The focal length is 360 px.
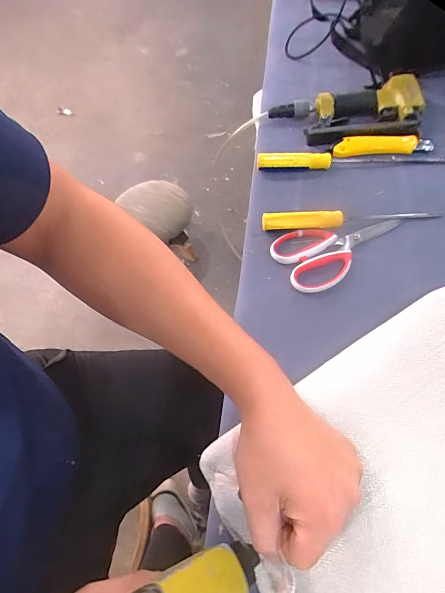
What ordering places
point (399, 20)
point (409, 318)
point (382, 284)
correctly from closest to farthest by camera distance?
1. point (409, 318)
2. point (382, 284)
3. point (399, 20)

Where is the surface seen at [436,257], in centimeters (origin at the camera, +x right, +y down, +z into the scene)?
(28.5, -5.2, 47.6)

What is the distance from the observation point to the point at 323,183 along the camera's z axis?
57.9 cm

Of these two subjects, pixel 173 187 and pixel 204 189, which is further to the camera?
pixel 204 189

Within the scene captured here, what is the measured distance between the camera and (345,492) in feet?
0.856

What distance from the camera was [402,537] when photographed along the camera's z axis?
28.0 cm

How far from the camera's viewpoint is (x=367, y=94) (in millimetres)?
655

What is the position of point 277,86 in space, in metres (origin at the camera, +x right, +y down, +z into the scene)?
(0.115, -0.438, 0.745)

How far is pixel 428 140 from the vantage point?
586mm

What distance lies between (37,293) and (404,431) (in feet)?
4.680

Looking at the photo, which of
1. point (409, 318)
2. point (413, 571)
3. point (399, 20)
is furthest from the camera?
point (399, 20)

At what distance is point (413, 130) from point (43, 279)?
1335 millimetres

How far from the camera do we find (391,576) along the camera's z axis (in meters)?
0.269

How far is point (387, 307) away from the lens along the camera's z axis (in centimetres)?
45.8

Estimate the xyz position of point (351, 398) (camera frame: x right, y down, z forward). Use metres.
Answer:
(0.123, 0.097, 0.340)

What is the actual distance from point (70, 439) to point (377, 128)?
64.1 cm

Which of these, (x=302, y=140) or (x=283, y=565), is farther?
(x=302, y=140)

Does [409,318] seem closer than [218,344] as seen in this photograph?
No

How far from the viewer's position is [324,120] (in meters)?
0.609

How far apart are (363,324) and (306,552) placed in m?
0.277

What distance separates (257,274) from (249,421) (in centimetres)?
24.3

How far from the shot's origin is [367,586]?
10.56 inches

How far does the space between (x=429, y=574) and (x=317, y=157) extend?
21.01 inches
